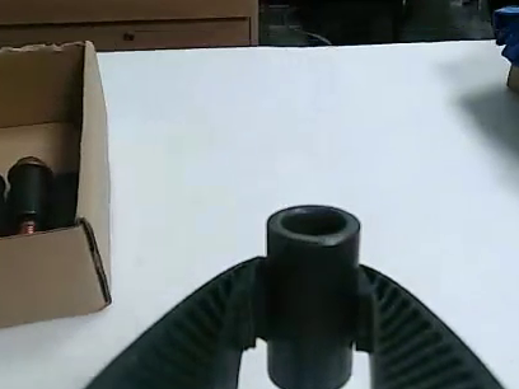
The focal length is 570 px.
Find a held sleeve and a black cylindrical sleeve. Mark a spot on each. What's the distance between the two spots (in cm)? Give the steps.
Held sleeve: at (311, 308), depth ≈ 12.1 cm
Black cylindrical sleeve: at (313, 244), depth ≈ 11.7 cm
Gap across the image ≈ 1.4 cm
Depth gap = 12.1 - 11.7 = 0.4 cm
Straight-line distance = √(gap across the image² + depth gap²) = √(1.4² + 0.4²) = 1.5 cm
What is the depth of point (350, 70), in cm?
39.9
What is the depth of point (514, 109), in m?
0.37
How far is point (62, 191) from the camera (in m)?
0.28
